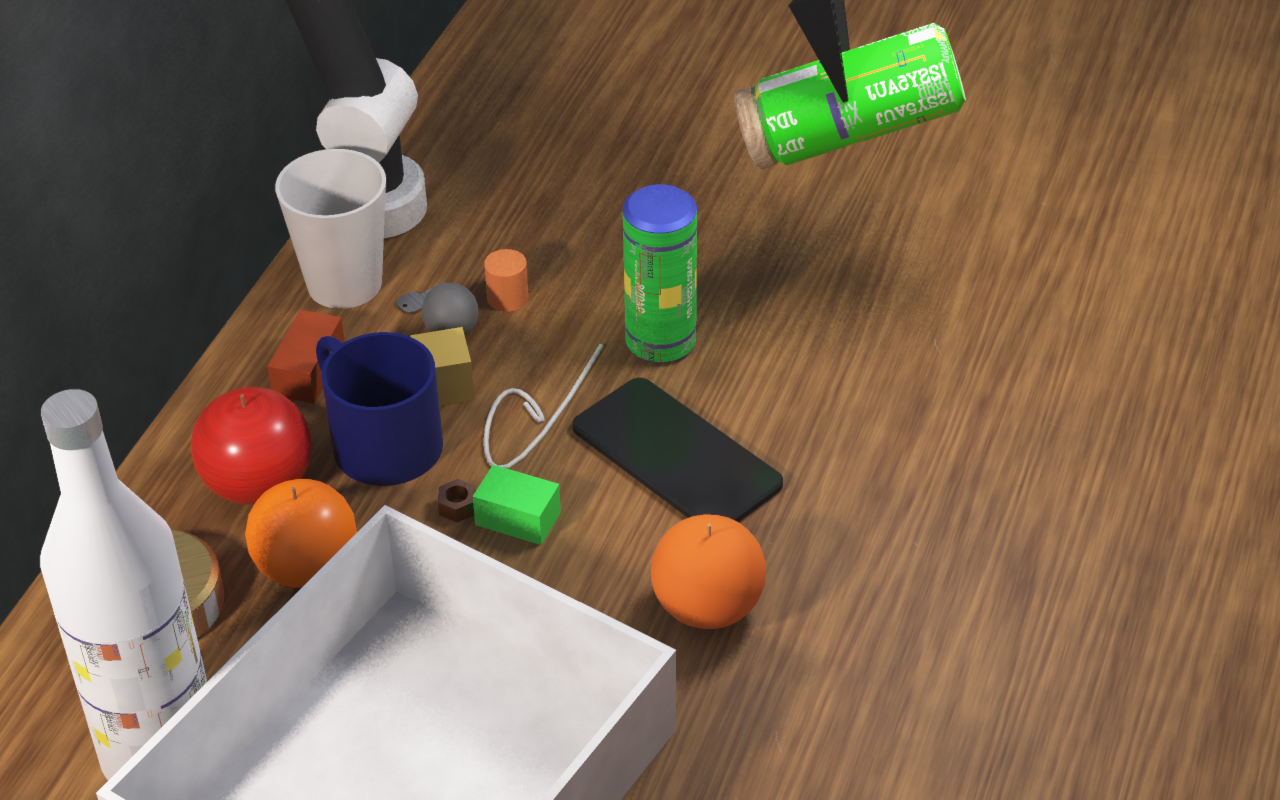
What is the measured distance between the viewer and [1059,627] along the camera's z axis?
147.0 cm

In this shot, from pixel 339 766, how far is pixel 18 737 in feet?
0.687

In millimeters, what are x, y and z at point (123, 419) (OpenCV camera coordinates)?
(-520, 20, 2234)

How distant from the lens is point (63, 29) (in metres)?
1.959

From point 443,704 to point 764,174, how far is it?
0.592 meters

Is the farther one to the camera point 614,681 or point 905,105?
point 905,105

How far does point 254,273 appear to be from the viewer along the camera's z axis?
2440mm

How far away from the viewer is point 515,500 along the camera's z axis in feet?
4.984

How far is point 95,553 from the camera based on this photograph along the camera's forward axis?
4.071ft

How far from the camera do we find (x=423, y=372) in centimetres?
158.1

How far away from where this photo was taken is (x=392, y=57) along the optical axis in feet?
8.721

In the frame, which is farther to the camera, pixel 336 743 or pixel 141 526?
pixel 336 743

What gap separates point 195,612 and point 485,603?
19.1cm

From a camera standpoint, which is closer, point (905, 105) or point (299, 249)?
point (905, 105)

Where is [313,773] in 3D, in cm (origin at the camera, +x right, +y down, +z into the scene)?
(-20.4, 23.4, 138.9)

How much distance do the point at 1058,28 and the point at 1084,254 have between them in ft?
1.009

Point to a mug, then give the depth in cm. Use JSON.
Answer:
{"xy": [382, 431], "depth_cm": 153.3}

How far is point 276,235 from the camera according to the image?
2470 millimetres
